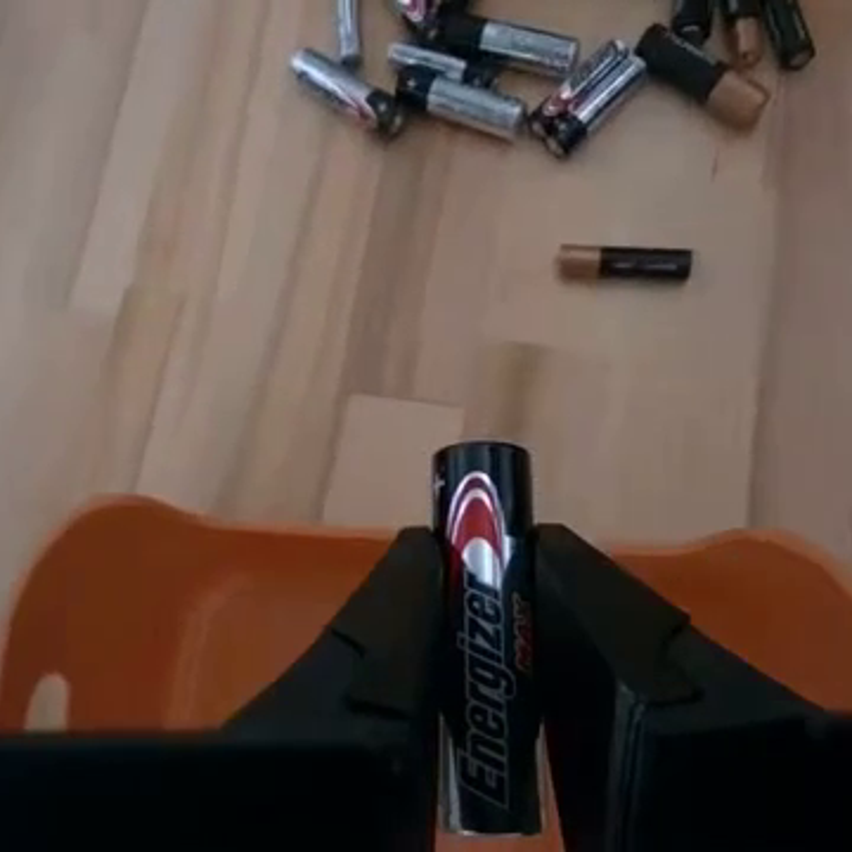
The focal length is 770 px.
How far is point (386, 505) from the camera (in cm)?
26.0
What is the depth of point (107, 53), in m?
0.322
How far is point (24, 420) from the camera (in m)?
0.291
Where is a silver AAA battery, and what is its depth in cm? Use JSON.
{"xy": [486, 110], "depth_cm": 27.3}
